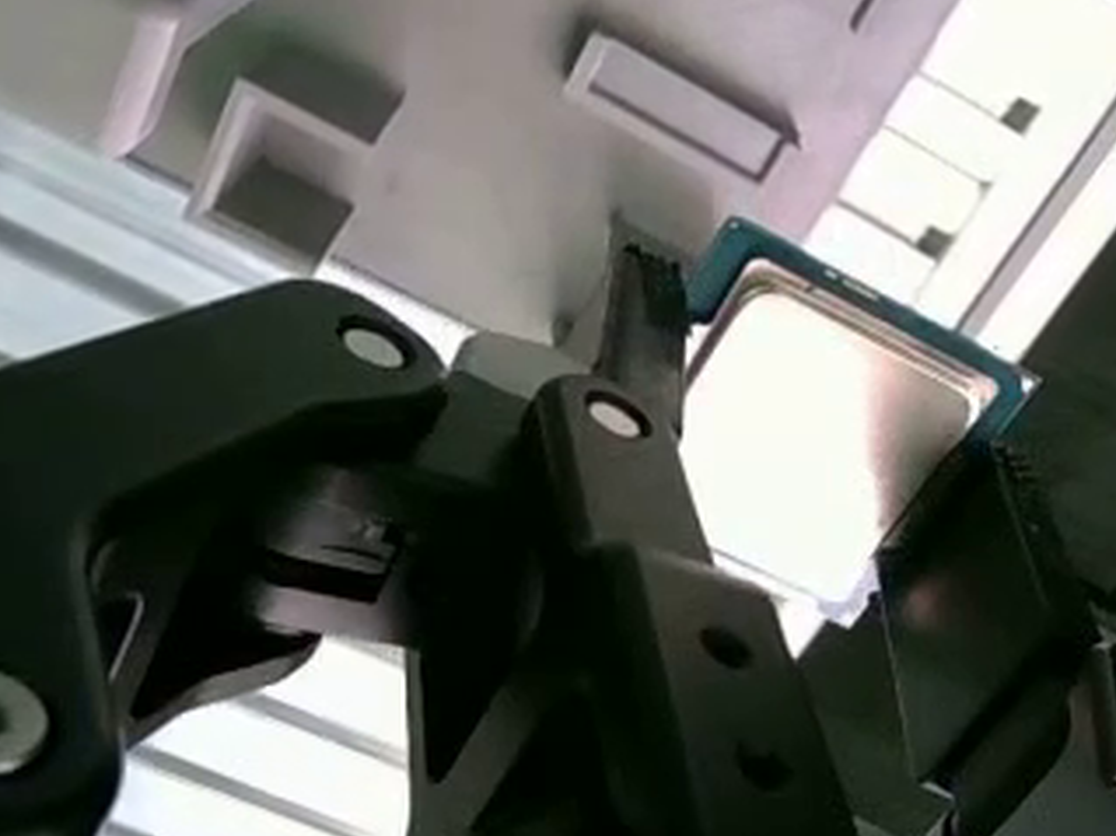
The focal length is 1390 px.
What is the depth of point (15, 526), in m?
0.075
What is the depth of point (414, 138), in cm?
35.1
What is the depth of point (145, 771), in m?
0.468
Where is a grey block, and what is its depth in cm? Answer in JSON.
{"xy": [617, 82], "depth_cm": 33.5}
